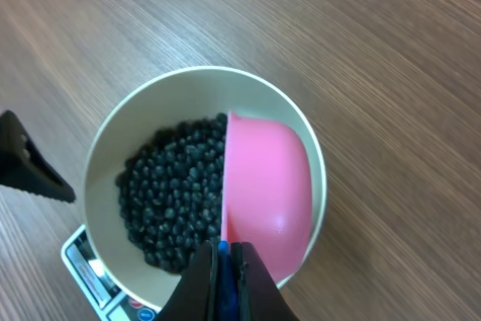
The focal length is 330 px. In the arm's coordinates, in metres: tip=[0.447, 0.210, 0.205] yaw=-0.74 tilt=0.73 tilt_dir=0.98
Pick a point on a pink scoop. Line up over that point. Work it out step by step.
Pink scoop: at (266, 184)
Going straight down, the gripper lands at: (260, 244)
Offset right in the image ≈ 0.011 m
Offset up in the image ≈ 0.025 m
Image right, in the arm's axes = (cos(yaw), sin(yaw)) = (cos(-0.74), sin(-0.74)) = (0.738, -0.674)
Image up, in the arm's axes = (-sin(yaw), cos(yaw)) = (0.674, 0.738)
Move = offset right × image right + offset up × image up = 0.011 × (0.738, -0.674) + 0.025 × (0.674, 0.738) = (0.025, 0.011) m
New position = tip + move = (0.447, 0.210) + (0.025, 0.011) = (0.472, 0.221) m
Distance to move = √(0.025² + 0.011²) = 0.027 m
Lined up before the move (within 0.02 m)? 0.027 ≥ 0.02, so no
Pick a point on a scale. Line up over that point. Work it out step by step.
Scale: at (111, 301)
Going straight down, the gripper lands at: (260, 244)
Offset right in the image ≈ -0.132 m
Offset up in the image ≈ -0.050 m
Image right, in the arm's axes = (cos(yaw), sin(yaw)) = (cos(-0.74), sin(-0.74)) = (0.738, -0.674)
Image up, in the arm's axes = (-sin(yaw), cos(yaw)) = (0.674, 0.738)
Move = offset right × image right + offset up × image up = -0.132 × (0.738, -0.674) + (-0.050) × (0.674, 0.738) = (-0.131, 0.052) m
New position = tip + move = (0.447, 0.210) + (-0.131, 0.052) = (0.316, 0.262) m
Distance to move = √((-0.131)² + 0.052²) = 0.141 m
Lined up before the move (within 0.02 m)? 0.141 ≥ 0.02, so no
